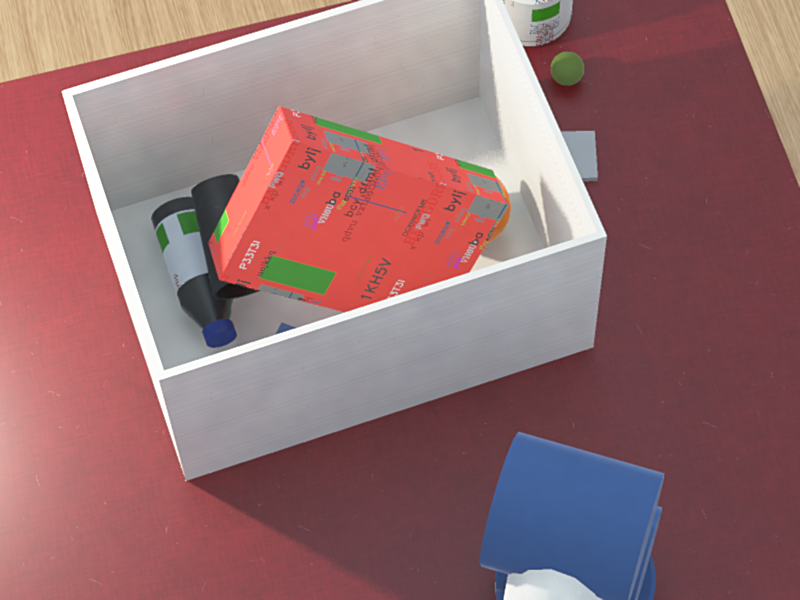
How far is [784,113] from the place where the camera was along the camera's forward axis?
2.998 metres

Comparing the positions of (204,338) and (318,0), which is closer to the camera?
(204,338)

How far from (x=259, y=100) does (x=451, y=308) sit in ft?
1.021

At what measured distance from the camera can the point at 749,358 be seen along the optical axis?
7.133ft

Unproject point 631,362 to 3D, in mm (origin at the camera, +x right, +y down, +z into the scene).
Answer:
(217, 58, 2175)

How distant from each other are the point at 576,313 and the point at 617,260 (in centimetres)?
13.8

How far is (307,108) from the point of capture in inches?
87.24

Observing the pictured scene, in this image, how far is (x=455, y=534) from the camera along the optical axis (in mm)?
2102

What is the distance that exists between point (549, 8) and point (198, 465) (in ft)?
1.869

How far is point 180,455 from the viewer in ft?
6.821

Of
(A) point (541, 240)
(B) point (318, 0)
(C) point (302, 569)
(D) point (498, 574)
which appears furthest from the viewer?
(B) point (318, 0)

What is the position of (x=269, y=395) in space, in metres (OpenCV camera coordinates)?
(-0.114, 0.084, 2.034)

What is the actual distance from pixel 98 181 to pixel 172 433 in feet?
0.760

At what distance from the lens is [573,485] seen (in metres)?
1.744

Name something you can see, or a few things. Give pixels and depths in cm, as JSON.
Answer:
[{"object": "ball", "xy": [567, 68], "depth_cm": 228.6}, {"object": "box", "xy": [351, 216], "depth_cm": 205.6}]

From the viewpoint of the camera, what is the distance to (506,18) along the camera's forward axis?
208.8 centimetres

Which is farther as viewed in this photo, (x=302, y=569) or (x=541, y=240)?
(x=541, y=240)

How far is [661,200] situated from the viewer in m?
2.252
